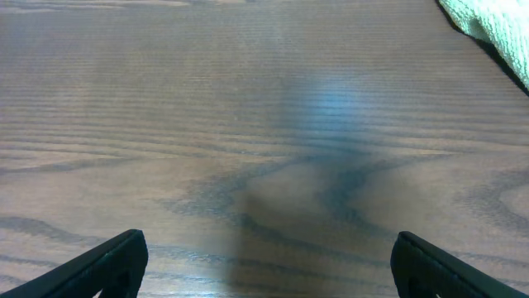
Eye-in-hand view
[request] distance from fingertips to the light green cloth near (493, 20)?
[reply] 28 centimeters
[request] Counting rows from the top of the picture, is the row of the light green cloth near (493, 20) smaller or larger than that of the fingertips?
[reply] smaller
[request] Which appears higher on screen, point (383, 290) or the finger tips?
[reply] the finger tips
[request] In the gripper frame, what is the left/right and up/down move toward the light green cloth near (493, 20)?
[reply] right: 20 centimeters, then up: 7 centimeters
